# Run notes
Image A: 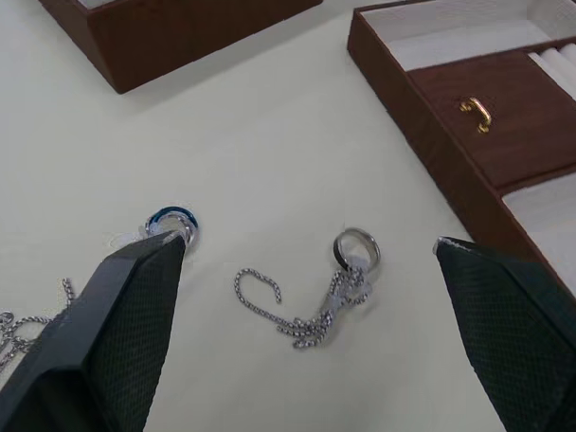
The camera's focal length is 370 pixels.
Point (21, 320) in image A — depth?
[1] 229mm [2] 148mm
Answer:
[2]
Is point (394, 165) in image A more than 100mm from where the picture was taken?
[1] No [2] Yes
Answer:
[2]
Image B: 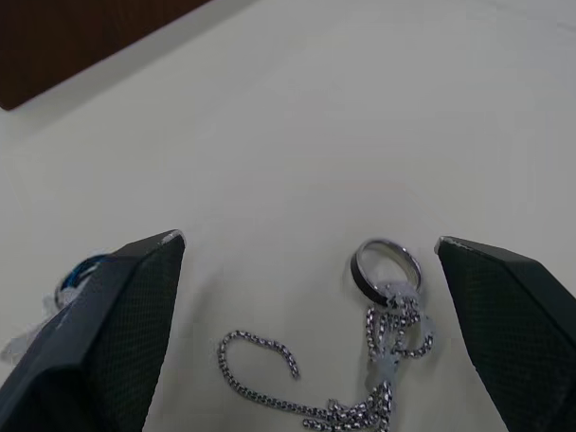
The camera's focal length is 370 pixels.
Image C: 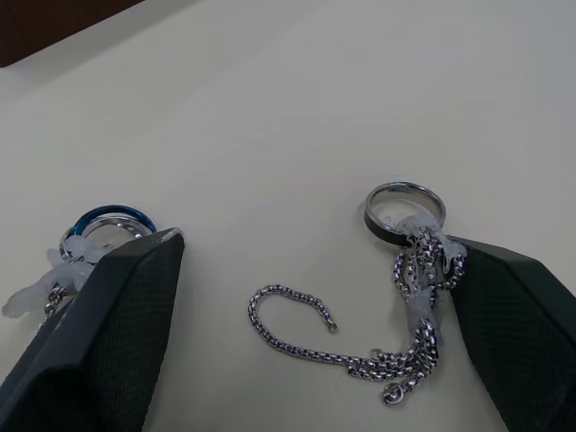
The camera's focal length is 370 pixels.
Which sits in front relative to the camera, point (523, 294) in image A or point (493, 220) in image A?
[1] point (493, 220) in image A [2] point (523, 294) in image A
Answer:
[2]
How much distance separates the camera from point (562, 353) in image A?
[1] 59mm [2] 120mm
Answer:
[1]
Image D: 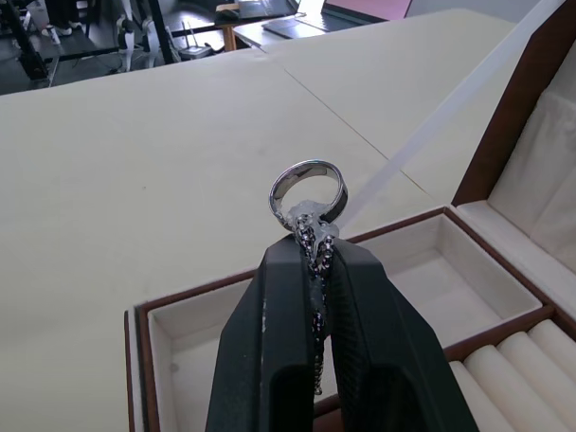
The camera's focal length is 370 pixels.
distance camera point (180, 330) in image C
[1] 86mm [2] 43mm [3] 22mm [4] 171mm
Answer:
[1]
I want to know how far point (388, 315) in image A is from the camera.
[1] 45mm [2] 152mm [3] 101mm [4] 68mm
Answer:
[2]
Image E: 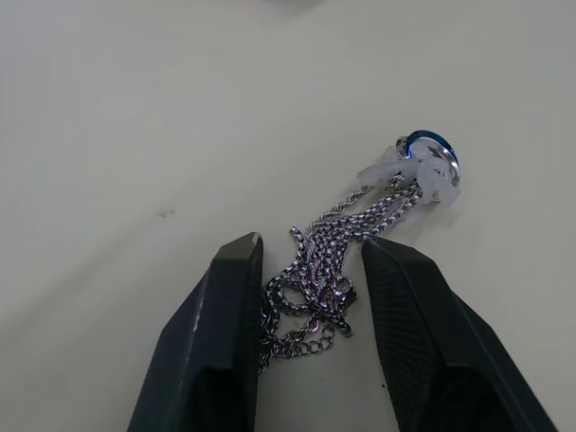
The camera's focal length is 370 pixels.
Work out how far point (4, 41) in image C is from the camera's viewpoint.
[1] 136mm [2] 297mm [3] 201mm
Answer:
[1]
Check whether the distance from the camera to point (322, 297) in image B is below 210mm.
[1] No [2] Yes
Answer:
[2]
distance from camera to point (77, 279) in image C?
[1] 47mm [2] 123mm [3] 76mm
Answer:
[3]
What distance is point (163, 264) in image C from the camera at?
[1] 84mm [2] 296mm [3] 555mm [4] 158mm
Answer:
[1]
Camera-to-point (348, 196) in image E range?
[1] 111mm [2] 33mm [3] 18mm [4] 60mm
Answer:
[1]
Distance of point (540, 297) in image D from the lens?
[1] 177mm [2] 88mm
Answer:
[1]
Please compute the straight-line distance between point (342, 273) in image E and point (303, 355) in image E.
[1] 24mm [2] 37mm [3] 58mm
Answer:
[1]
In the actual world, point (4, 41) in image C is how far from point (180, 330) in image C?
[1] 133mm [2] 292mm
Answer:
[1]
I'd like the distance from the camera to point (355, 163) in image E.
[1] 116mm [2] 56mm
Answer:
[1]
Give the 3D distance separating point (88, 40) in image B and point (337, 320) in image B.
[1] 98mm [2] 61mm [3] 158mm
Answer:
[3]
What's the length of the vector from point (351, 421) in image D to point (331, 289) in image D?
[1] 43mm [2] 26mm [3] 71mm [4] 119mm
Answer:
[2]
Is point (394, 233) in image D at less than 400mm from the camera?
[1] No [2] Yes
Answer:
[2]
